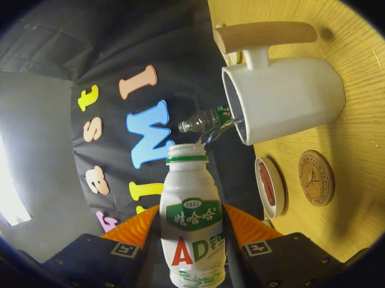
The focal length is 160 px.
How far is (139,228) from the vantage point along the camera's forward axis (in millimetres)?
92

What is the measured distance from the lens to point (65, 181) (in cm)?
106.5

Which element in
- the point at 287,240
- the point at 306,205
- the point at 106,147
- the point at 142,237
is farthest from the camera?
the point at 106,147

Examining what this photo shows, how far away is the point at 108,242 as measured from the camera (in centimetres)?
6.3

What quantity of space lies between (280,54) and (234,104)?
0.466 feet

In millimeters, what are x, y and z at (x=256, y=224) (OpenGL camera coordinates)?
(46, -67, -93)

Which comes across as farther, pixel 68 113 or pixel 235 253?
pixel 68 113

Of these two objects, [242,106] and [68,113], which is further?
[68,113]

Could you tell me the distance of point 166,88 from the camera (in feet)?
2.704

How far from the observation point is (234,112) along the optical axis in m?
0.180

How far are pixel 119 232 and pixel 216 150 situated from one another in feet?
2.277

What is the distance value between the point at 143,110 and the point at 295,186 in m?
0.839

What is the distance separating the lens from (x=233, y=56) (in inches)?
15.05

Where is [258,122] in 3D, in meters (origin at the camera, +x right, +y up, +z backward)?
(0.053, 0.019, -0.117)

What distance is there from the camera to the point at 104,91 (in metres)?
0.930

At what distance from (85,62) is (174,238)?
139.2 centimetres

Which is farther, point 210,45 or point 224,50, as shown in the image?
point 210,45

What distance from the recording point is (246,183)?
0.716 metres

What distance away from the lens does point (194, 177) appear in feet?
0.385

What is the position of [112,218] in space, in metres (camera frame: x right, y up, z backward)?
(-0.594, -0.627, -0.922)

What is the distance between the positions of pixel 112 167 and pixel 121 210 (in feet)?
1.133

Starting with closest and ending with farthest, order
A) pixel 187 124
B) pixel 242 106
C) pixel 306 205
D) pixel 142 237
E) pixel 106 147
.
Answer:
pixel 142 237 < pixel 242 106 < pixel 306 205 < pixel 187 124 < pixel 106 147

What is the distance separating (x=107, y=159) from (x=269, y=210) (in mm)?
959
